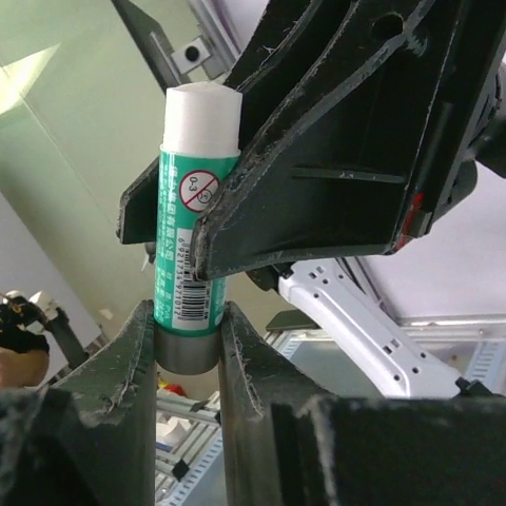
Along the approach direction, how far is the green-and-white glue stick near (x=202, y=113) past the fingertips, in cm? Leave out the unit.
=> 0.6
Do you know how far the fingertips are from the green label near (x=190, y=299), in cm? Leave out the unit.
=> 3.6
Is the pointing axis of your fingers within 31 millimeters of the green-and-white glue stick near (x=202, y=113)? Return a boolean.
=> false
